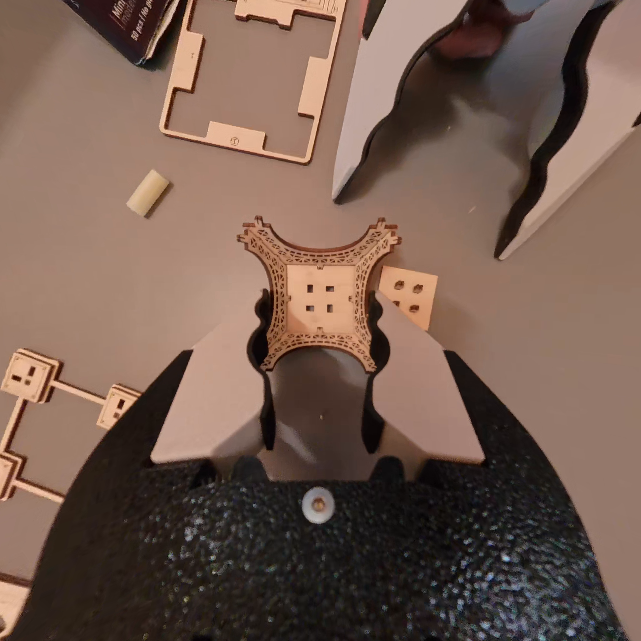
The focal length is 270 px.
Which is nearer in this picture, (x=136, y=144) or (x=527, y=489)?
(x=527, y=489)

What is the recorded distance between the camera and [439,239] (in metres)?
0.155

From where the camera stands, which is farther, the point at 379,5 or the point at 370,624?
the point at 379,5

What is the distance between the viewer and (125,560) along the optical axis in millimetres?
43

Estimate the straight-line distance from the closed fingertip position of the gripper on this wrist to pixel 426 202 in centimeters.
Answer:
8.2

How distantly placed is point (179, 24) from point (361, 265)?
18.2 cm

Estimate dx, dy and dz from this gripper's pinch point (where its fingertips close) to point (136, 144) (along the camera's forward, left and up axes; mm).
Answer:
(6, 109, 90)

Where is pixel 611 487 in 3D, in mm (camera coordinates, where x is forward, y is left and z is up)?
(151, -163, -94)

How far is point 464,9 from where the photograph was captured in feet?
0.303

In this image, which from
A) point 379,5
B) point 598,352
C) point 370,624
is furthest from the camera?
point 598,352

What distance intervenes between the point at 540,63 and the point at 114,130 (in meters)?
0.251

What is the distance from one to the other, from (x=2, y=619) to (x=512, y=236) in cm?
34.7

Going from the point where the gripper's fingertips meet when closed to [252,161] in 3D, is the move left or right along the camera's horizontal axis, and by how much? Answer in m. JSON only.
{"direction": "left", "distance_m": 0.040}

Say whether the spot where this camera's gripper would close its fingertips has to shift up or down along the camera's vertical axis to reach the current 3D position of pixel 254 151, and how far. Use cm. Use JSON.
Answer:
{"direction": "up", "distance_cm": 8.3}

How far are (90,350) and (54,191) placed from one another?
0.097 m

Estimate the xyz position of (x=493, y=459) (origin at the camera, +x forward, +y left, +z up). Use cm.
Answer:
(6.2, -4.0, -3.2)

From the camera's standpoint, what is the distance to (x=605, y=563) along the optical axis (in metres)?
0.150

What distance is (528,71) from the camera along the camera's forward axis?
155mm

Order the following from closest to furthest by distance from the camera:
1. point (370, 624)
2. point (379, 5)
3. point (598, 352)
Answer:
point (370, 624)
point (379, 5)
point (598, 352)

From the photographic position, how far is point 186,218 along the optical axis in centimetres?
15.8

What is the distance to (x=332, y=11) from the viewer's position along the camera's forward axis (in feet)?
0.508

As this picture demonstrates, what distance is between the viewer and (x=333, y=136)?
15.7 centimetres

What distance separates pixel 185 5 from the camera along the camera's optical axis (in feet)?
0.520

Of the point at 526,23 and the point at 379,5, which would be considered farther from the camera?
the point at 526,23

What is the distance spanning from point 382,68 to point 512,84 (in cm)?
10.5

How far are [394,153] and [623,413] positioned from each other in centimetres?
19.6

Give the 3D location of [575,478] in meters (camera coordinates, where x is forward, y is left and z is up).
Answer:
(0.151, -0.143, -0.089)
